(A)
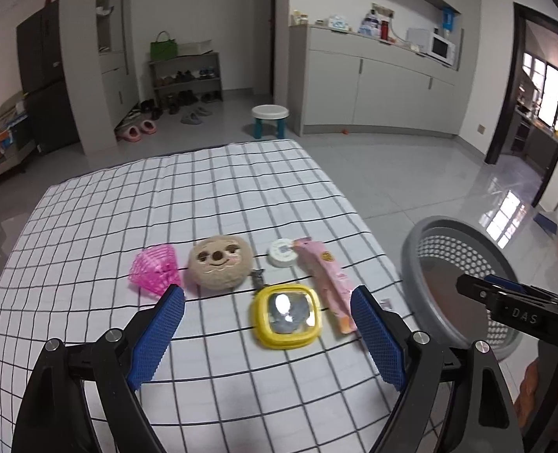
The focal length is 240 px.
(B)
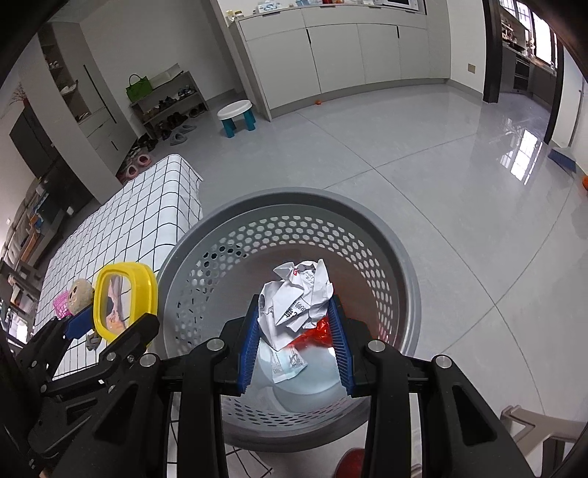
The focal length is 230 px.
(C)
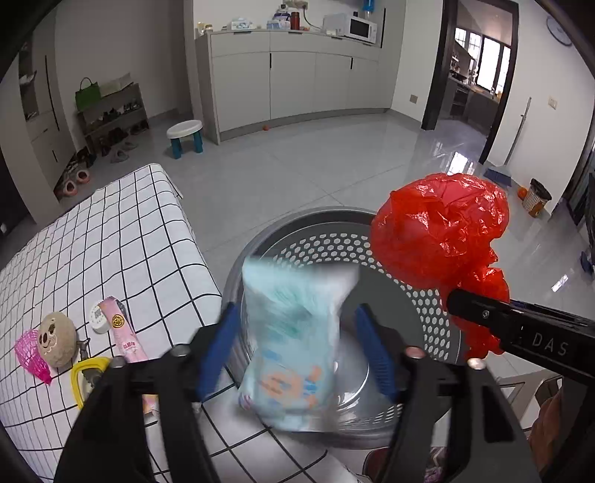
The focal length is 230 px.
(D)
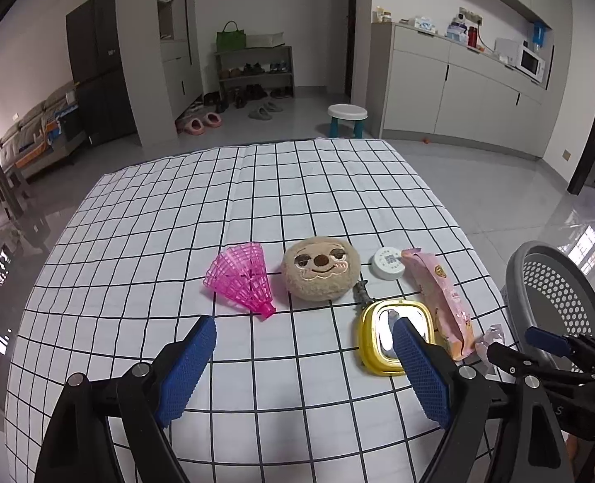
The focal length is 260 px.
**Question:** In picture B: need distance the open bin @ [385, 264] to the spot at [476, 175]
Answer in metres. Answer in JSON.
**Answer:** {"answer_m": 1.029}

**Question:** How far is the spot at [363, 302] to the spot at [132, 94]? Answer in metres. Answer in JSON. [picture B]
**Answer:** {"answer_m": 2.976}

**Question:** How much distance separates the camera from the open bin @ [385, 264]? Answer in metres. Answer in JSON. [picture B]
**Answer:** {"answer_m": 0.202}

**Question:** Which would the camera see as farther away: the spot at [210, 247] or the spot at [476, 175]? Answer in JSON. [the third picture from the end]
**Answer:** {"answer": "spot at [476, 175]"}

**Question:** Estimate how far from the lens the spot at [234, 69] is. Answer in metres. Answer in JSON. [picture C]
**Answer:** {"answer_m": 1.088}

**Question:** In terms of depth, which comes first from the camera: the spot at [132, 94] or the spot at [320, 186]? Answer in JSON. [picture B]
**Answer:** {"answer": "spot at [320, 186]"}

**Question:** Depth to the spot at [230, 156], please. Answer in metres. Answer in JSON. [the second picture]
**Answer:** {"answer_m": 1.283}

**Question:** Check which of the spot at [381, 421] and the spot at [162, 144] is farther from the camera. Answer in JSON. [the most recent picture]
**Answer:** {"answer": "spot at [162, 144]"}

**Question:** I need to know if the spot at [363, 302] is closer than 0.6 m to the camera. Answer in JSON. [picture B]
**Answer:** {"answer": true}

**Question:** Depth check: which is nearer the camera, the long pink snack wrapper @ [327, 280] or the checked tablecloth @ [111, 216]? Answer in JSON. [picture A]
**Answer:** {"answer": "long pink snack wrapper"}

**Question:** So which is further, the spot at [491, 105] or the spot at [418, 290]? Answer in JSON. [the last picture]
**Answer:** {"answer": "spot at [491, 105]"}

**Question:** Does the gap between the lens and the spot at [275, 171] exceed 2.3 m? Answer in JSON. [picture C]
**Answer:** {"answer": false}

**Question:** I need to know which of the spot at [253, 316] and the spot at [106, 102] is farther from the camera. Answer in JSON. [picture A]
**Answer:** {"answer": "spot at [106, 102]"}

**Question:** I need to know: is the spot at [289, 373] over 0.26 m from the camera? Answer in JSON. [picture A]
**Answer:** {"answer": false}

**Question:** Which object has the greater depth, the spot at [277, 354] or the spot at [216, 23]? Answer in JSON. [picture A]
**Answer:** {"answer": "spot at [216, 23]"}

